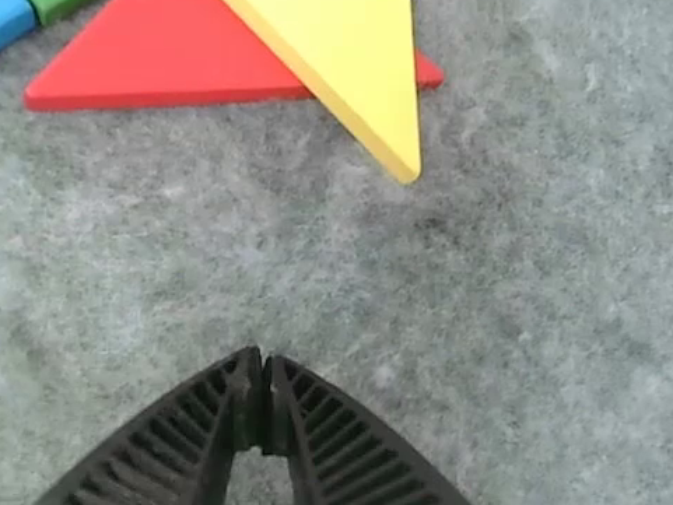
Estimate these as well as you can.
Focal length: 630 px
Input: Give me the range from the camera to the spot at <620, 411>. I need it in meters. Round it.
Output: roughly 0.17 meters
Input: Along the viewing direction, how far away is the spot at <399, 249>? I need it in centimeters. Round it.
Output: roughly 15 centimeters
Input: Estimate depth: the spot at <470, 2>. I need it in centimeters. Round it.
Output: roughly 17 centimeters
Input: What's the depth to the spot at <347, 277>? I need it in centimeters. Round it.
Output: roughly 15 centimeters
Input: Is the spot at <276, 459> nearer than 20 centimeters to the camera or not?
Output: yes
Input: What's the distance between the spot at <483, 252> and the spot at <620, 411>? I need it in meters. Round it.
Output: roughly 0.05 meters
